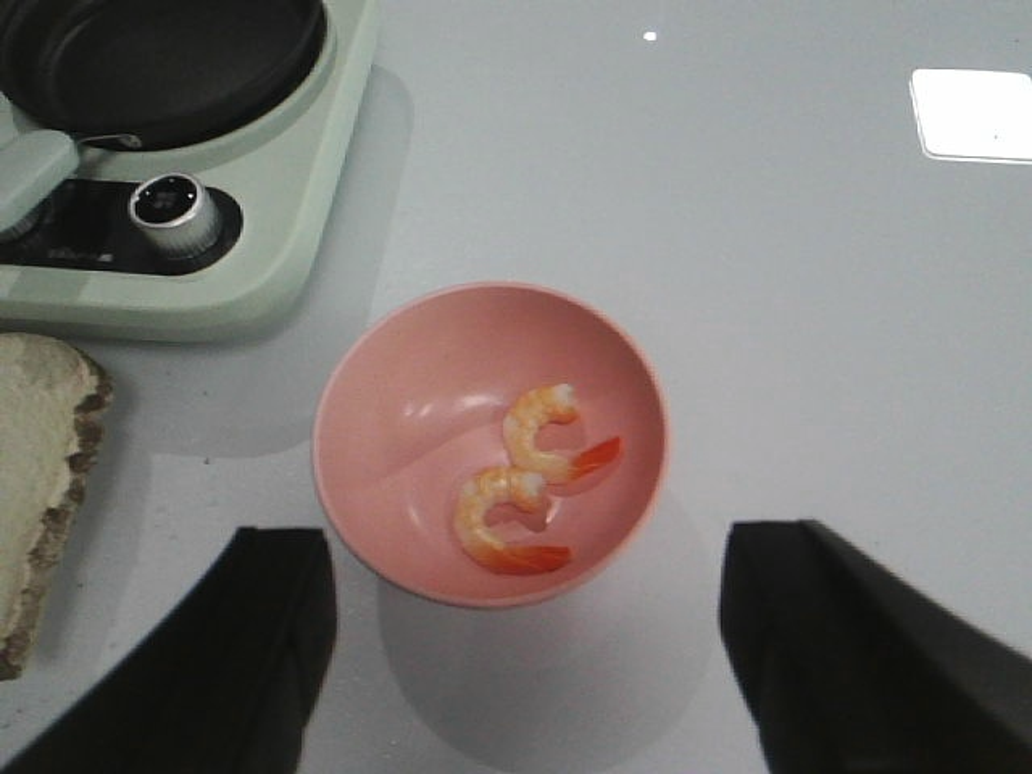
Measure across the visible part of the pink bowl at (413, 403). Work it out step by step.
True size ≈ 13.2 cm
Edges: (313, 445), (665, 445)
Size in the image = 665 - 313 = 352 px
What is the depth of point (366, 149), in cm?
45.8
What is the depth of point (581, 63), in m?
0.487
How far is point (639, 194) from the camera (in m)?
0.431
